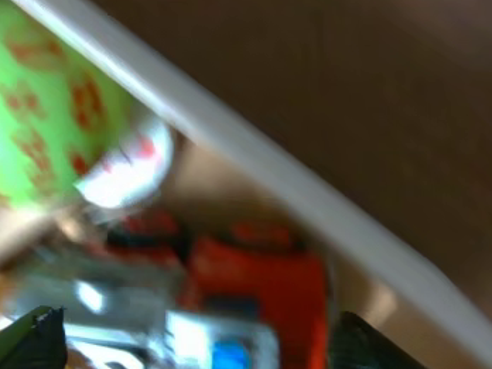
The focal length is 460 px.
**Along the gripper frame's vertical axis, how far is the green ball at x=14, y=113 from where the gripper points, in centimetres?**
Up by 3.6 cm

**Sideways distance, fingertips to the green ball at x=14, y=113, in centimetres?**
Left by 4.7 cm

